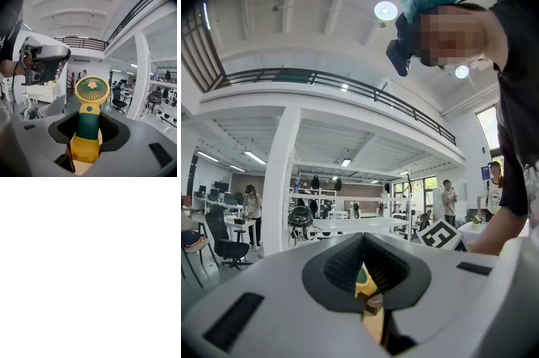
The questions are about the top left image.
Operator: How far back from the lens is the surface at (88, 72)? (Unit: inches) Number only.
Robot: 170.9
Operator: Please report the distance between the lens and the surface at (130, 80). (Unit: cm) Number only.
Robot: 505.1
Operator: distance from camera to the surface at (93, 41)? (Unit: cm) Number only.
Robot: 279.1
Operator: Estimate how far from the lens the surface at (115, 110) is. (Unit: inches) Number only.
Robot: 75.3
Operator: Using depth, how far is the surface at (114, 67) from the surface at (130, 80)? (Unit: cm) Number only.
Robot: 253.3
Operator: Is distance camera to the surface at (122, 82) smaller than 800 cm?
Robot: Yes.
